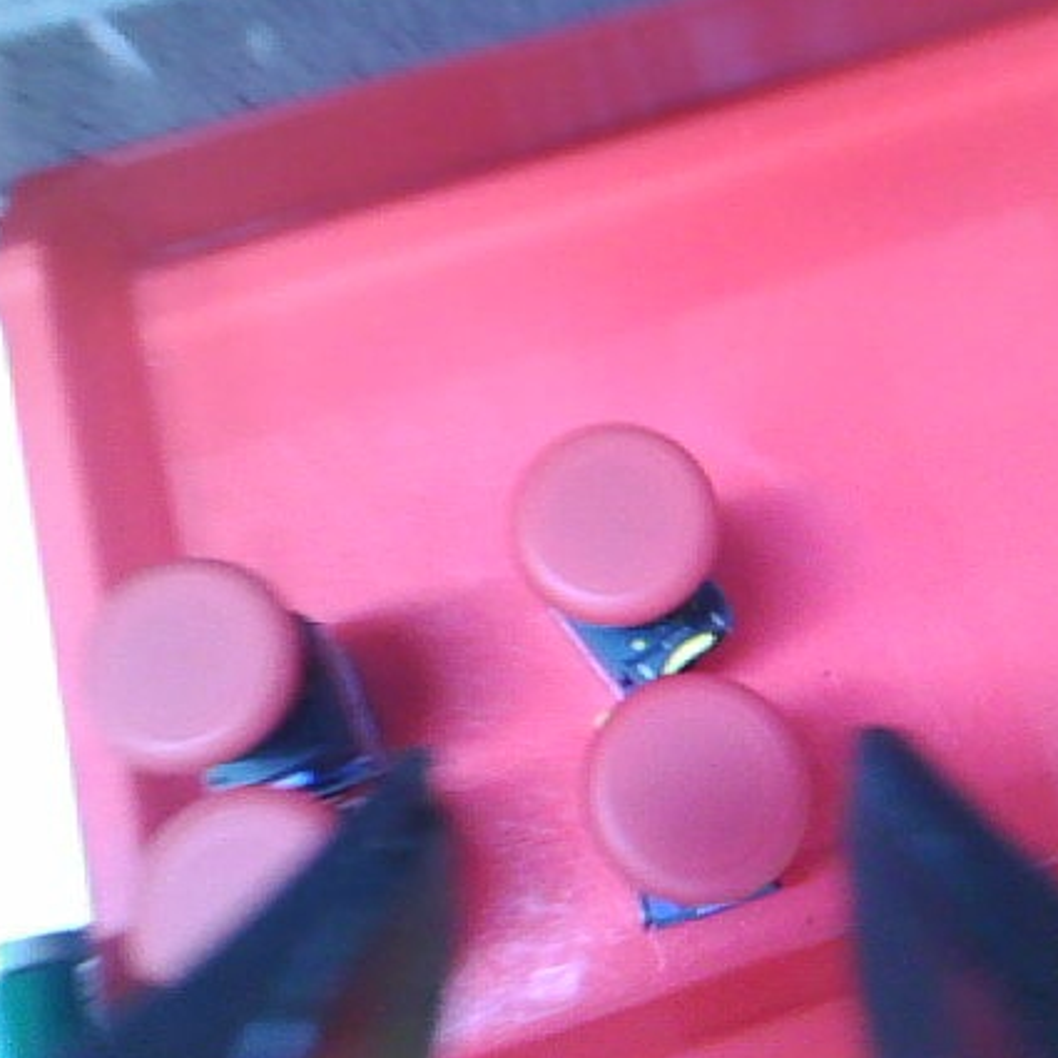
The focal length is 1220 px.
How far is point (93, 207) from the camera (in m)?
0.305
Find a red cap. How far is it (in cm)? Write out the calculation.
Position in the image: (698, 763)
Edge pixels: (698, 675), (698, 904)
Apparent size = 904 − 675 = 229 px
Actual size ≈ 3.7 cm
Depth = focal length × actual size / apparent size = 1220 × 3.7 / 229 = 19.7 cm
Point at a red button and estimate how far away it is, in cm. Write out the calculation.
Position in the image: (192, 660)
Edge pixels: (85, 665), (302, 665)
Apparent size = 302 − 85 = 217 px
Actual size ≈ 3.6 cm
Depth = focal length × actual size / apparent size = 1220 × 3.6 / 217 = 20.2 cm
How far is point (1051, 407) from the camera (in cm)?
30.3
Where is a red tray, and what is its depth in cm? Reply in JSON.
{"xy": [1029, 314], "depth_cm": 31.2}
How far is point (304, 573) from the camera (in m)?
0.295
